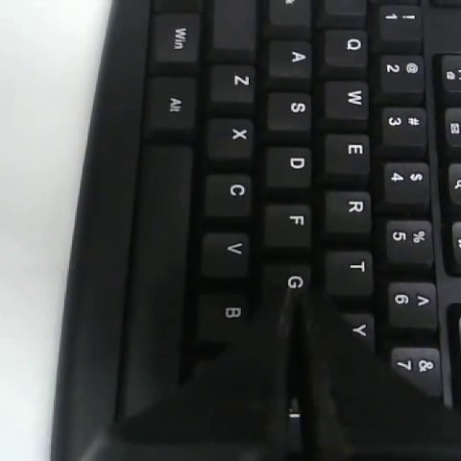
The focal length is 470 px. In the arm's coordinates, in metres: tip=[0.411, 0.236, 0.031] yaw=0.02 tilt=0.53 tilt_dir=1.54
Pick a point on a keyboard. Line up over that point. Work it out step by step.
Keyboard: pixel (287, 144)
Going straight down, the gripper lands at: (291, 336)
Gap right in the picture ≈ -0.002 m
Gap up in the picture ≈ 0.061 m
Picture right, in the arm's axes = (cos(yaw), sin(yaw)) = (cos(0.02), sin(0.02)) = (1.000, 0.020)
Picture up, in the arm's axes = (-sin(yaw), cos(yaw)) = (-0.020, 1.000)
Move = gap right × picture right + gap up × picture up = -0.002 × (1.000, 0.020) + 0.061 × (-0.020, 1.000) = (-0.003, 0.061) m
Target = tip + move = (0.411, 0.236) + (-0.003, 0.061) = (0.408, 0.297) m
Length of the move = √((-0.003)² + 0.061²) = 0.061 m
Lined up before moving (within 0.02 m)? 0.061 ≥ 0.02, so no
